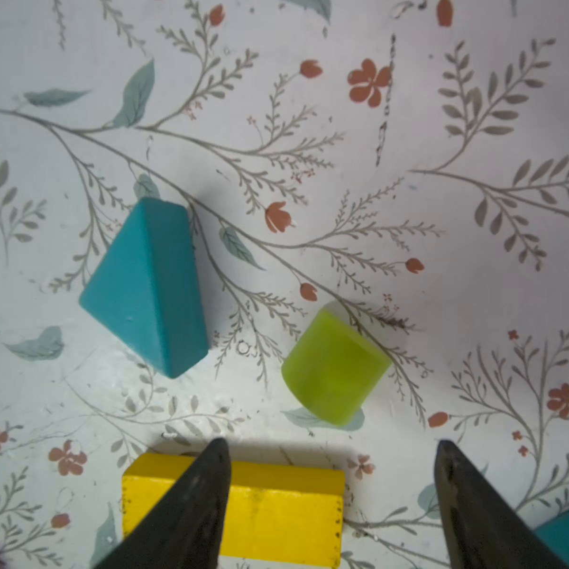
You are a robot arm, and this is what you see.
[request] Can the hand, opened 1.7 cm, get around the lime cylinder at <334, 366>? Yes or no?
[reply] no
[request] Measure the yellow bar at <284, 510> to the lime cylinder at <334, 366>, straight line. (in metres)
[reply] around 0.059 m
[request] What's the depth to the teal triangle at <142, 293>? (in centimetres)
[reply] around 10.7 cm
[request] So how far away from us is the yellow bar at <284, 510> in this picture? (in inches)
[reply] around 4.9 in
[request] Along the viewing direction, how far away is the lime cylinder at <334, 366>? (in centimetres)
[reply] around 11.7 cm
